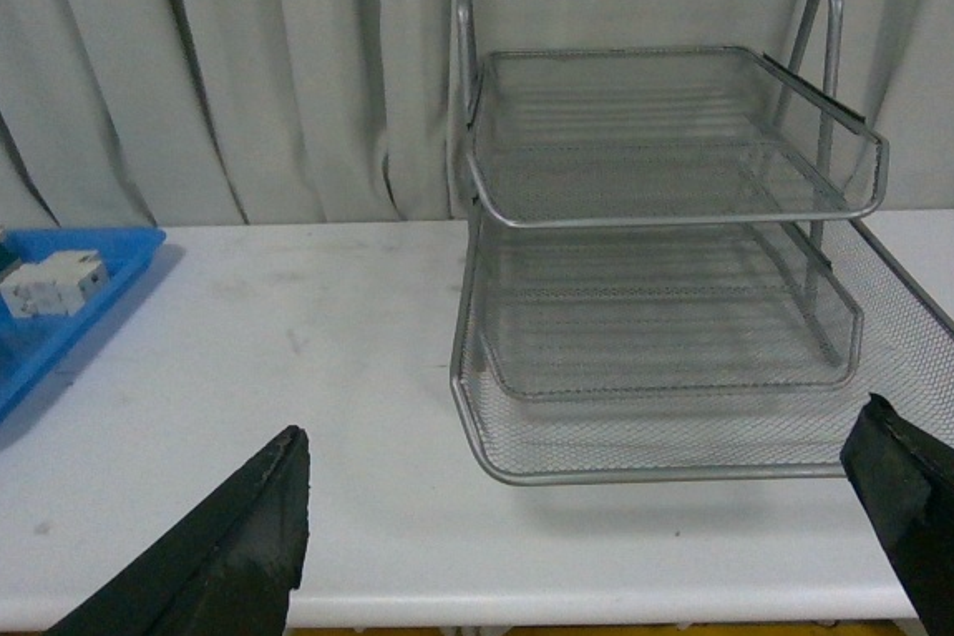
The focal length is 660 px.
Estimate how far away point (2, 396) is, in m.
0.473
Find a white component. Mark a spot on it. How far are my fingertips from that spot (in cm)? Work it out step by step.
Where the fingertips would meet: pixel (552, 429), depth: about 10.0 cm
White component: pixel (58, 284), depth: about 57.8 cm
Forward = object depth - fingertip depth = 57.8 - 10.0 = 47.8 cm
Right of the fingertips: about -39.8 cm
Down from the fingertips: about -1.9 cm
Total distance = sqrt(forward^2 + right^2 + down^2) = sqrt(47.8^2 + (-39.8)^2 + (-1.9)^2) = 62.2 cm
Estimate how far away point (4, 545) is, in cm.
40.2
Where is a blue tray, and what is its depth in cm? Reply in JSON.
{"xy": [29, 362], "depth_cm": 50.1}
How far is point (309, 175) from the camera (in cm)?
71.3
